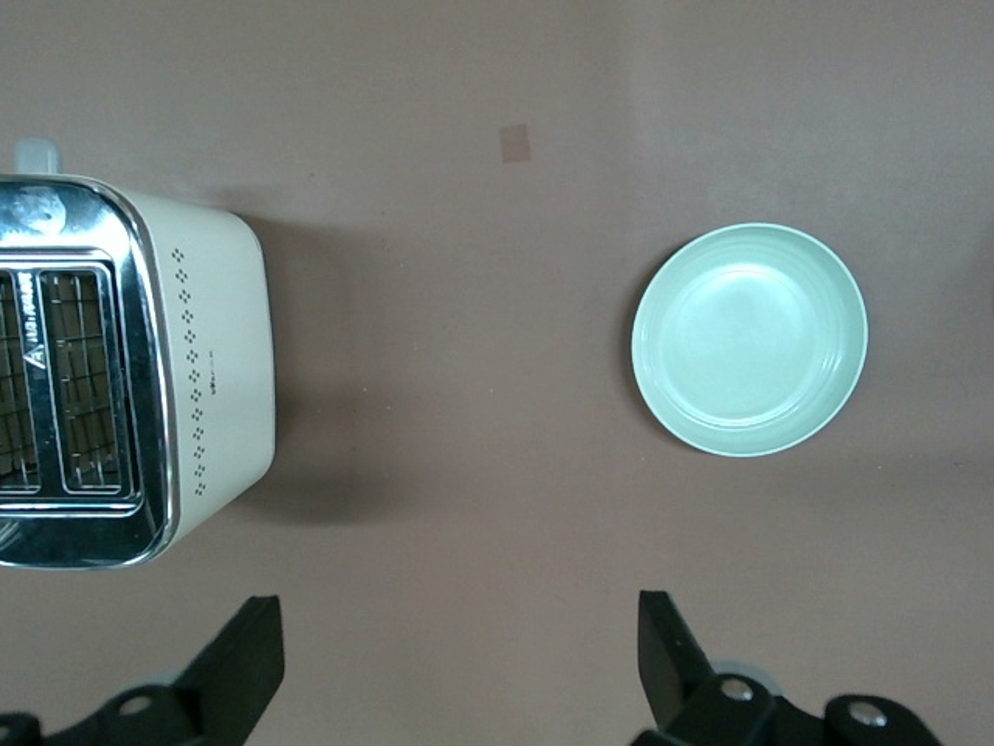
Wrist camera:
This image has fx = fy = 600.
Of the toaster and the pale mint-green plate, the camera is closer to the toaster.
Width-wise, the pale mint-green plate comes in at 0.199 m.
